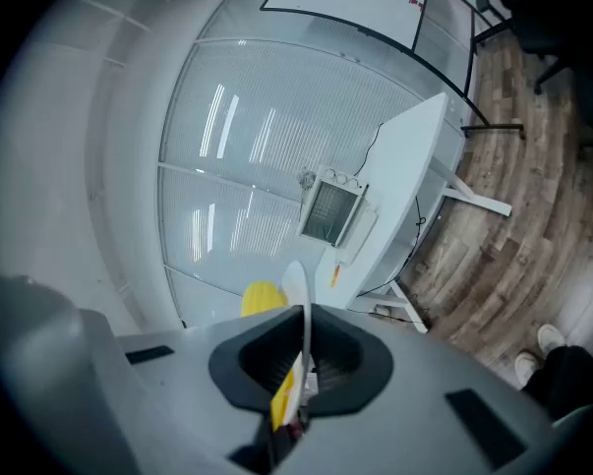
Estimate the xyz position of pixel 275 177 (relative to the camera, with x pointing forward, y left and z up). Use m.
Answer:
(0.980, 0.146, 0.415)

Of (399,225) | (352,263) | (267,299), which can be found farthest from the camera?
(352,263)

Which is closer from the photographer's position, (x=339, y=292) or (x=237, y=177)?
(x=339, y=292)

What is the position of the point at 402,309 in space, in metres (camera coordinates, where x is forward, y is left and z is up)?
(1.056, -0.916, -0.640)

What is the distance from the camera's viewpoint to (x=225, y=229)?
3.862ft

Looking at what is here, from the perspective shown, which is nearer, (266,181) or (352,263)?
(352,263)

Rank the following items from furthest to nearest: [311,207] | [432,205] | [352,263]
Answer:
[432,205] > [311,207] > [352,263]

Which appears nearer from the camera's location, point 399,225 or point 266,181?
point 399,225

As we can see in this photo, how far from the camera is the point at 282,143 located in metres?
0.874

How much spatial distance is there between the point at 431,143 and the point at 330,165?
0.670 meters

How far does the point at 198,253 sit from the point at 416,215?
6.556 feet

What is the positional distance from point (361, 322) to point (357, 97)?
3.910 ft

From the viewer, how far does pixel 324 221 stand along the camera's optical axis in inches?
41.06

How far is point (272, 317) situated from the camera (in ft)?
0.268

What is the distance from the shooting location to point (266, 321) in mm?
76

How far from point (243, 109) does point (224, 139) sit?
24.2 cm

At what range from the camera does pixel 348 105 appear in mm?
723

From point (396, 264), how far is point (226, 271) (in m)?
1.631

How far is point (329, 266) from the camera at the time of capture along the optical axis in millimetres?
954

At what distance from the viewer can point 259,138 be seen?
2.844 feet

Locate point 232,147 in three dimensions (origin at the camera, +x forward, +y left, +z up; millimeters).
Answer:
(901, 455, 629)

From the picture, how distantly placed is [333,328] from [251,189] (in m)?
1.084

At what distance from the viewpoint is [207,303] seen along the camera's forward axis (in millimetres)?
1641
